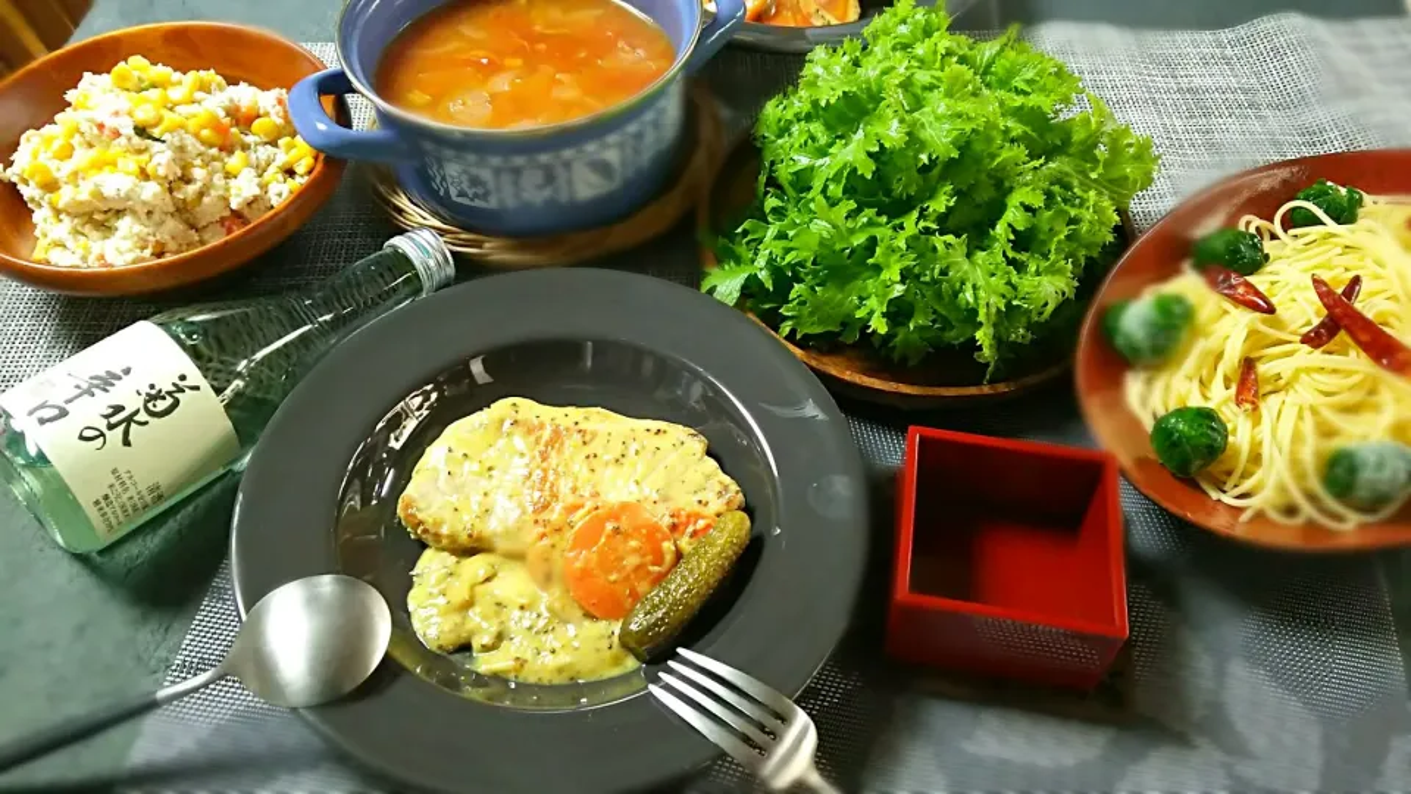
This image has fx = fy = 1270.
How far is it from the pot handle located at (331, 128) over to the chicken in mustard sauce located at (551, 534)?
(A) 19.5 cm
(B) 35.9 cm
(A) 19.5 cm
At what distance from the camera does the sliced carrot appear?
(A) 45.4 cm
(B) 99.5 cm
(A) 45.4 cm
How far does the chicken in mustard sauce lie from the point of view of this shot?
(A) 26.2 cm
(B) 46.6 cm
(B) 46.6 cm
